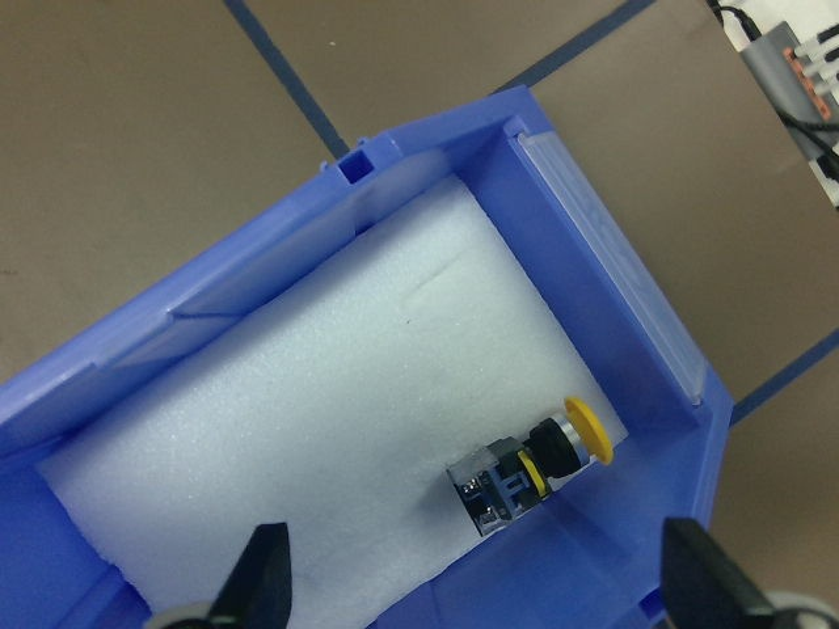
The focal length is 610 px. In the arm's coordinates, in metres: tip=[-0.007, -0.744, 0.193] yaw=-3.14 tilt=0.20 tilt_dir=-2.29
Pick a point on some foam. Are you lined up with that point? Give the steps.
Foam: pixel (321, 419)
Where the gripper would land: (409, 436)
Offset right in the picture: about -0.045 m
Offset up in the picture: about 0.010 m
Picture right, in the arm's axes = (cos(yaw), sin(yaw)) = (cos(-3.14), sin(-3.14)) = (-1.000, -0.002)
Picture up, in the arm's axes = (-sin(yaw), cos(yaw)) = (0.002, -1.000)
Move = offset right * picture right + offset up * picture up = -0.045 * (-1.000, -0.002) + 0.010 * (0.002, -1.000) = (0.045, -0.010) m
Goal = tip + move = (-0.007, -0.744) + (0.045, -0.010) = (0.038, -0.754) m
Length of the move = sqrt(0.045^2 + (-0.010)^2) = 0.046 m
Lined up (within 0.02 m)? 0.046 >= 0.02, so no
